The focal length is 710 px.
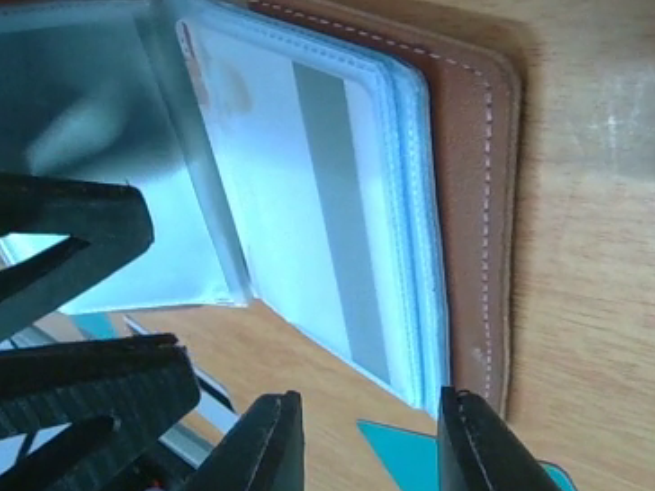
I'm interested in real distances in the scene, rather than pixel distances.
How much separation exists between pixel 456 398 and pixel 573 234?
4.2cm

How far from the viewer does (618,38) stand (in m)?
0.089

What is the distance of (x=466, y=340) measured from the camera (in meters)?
0.146

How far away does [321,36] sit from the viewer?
0.118 meters

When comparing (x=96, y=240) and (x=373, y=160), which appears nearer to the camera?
(x=373, y=160)

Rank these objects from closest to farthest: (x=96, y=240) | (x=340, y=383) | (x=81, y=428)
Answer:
(x=81, y=428) → (x=96, y=240) → (x=340, y=383)

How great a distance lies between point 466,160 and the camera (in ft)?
0.373

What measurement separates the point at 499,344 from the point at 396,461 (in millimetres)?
101

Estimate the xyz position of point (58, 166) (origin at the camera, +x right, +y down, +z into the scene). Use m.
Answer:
(-0.065, -0.019, 0.173)

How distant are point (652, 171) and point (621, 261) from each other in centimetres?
2.0

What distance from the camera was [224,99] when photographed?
14.9cm

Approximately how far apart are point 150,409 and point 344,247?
4.9 centimetres

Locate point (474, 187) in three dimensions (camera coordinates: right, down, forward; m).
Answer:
(0.025, -0.010, 0.117)

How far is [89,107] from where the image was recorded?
16.2cm

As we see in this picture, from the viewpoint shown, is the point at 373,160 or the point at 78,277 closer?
the point at 373,160

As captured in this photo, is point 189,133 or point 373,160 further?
point 189,133

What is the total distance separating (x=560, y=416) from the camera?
151mm

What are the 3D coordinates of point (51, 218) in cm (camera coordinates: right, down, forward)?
(-5.8, -0.6, 15.2)

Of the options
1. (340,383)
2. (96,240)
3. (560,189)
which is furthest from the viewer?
(340,383)

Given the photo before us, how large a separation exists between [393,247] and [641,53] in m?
0.061

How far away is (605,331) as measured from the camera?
125mm

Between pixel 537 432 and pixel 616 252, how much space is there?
64 millimetres

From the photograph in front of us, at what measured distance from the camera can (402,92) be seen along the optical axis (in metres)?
0.110
